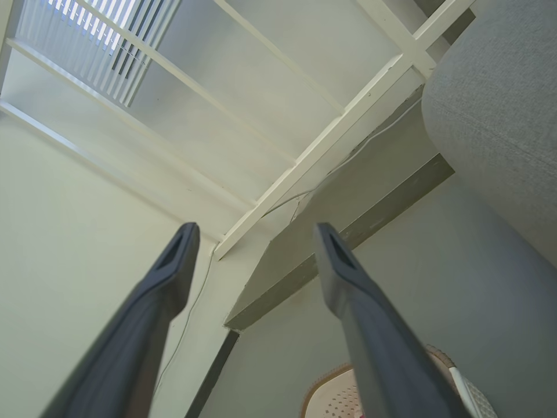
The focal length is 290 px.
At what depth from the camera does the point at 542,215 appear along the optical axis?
0.253m

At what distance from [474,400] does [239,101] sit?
926 millimetres

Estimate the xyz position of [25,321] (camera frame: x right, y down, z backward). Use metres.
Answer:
(-0.759, 0.342, -0.752)

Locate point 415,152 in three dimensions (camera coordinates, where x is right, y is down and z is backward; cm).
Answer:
(34.7, -14.3, -76.4)

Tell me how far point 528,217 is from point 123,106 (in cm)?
102.4

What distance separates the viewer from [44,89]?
81.5 centimetres

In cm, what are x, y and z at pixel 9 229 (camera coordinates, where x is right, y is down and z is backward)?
(-80.5, 6.1, -74.7)

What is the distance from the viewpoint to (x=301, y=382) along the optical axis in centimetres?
71.2

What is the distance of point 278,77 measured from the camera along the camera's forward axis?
939mm

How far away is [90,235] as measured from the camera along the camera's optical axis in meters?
0.855

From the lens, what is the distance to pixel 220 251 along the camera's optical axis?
1.033m

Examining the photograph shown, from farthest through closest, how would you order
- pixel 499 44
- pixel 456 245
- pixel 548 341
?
pixel 456 245
pixel 548 341
pixel 499 44

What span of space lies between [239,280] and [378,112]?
77.2cm

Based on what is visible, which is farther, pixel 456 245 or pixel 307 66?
pixel 307 66

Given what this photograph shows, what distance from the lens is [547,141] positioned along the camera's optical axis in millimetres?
237

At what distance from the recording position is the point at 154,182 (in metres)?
0.958

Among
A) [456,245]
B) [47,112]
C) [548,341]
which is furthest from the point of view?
[47,112]

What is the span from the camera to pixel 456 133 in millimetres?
360

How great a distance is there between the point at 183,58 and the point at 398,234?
2.698ft

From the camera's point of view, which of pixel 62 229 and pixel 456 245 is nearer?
pixel 456 245

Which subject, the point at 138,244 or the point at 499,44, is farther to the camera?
the point at 138,244

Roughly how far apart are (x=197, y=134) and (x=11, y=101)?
58.9cm

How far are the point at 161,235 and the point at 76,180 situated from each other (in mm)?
325
